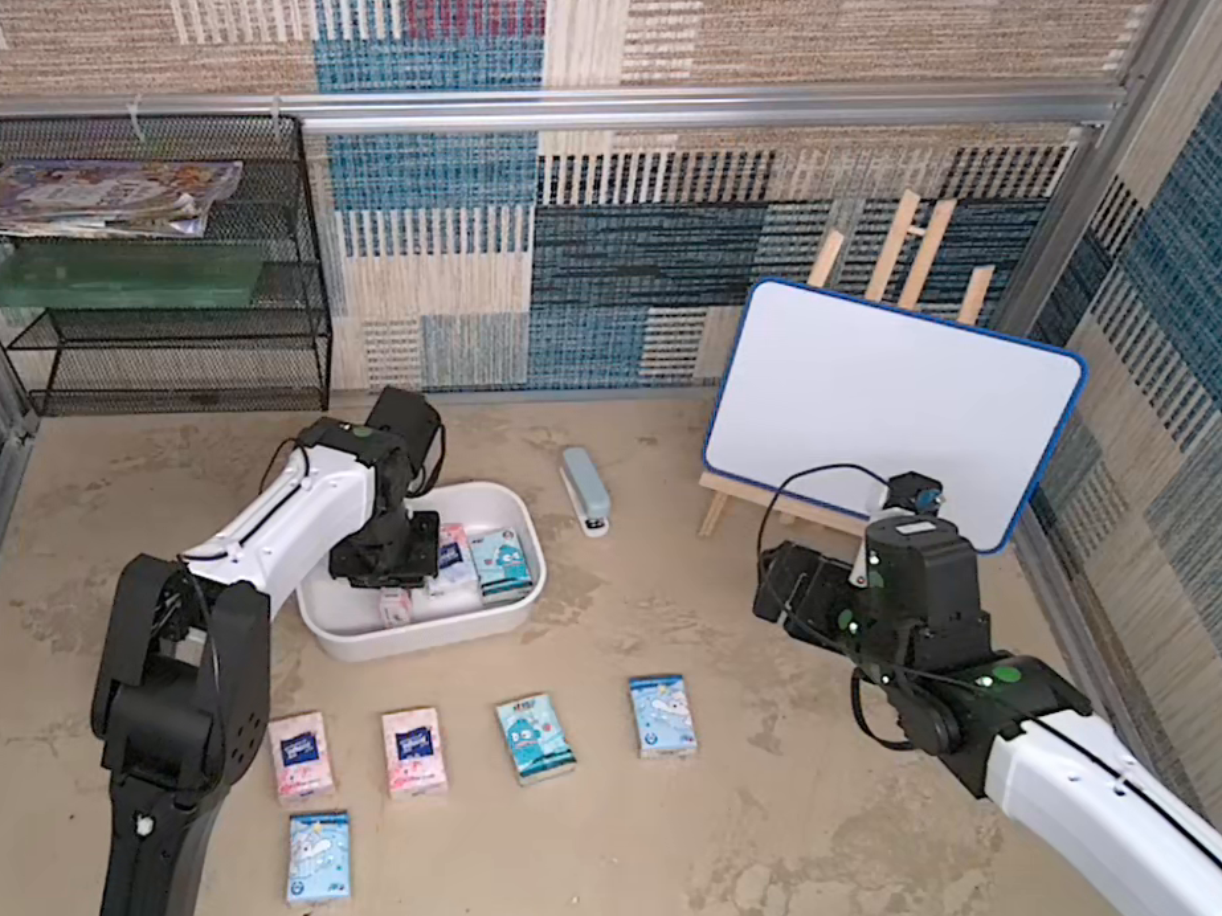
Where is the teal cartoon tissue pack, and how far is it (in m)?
(536, 744), 0.916 m
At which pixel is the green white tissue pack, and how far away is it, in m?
(498, 559), 1.043 m
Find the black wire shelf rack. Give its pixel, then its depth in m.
(272, 356), 1.214 m
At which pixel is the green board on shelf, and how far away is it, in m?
(35, 273), 1.005 m
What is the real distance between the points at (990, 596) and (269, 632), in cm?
80.0
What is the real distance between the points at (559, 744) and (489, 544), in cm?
23.2
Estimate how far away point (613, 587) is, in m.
1.061
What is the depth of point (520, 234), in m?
1.102
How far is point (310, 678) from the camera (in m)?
0.996
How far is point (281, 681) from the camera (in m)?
0.990
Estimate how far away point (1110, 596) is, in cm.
103.9
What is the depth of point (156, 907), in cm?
62.0
